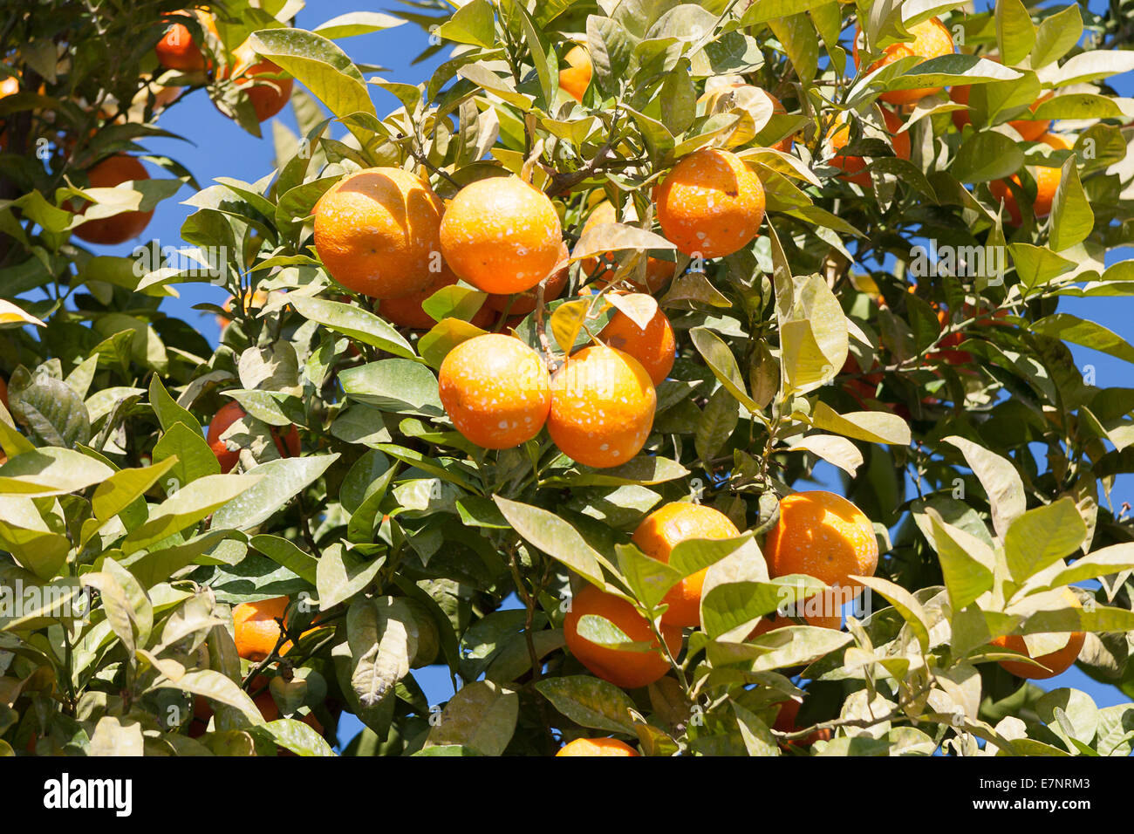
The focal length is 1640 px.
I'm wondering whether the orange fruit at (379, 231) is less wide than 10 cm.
yes

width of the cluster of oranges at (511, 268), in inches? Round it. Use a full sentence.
Width-wise, the cluster of oranges at (511, 268) comes in at 8 in.

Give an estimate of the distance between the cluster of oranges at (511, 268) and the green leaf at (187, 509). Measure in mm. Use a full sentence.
The actual distance between the cluster of oranges at (511, 268) and the green leaf at (187, 509) is close to 218 mm.

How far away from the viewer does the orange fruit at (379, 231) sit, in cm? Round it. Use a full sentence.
Along the camera's viewing axis, the orange fruit at (379, 231) is 94 cm out.

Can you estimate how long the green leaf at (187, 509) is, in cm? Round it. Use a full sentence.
Physically, the green leaf at (187, 509) is about 8 cm in length.

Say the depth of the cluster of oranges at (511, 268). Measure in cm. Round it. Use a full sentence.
The camera sees the cluster of oranges at (511, 268) at a depth of 90 cm.

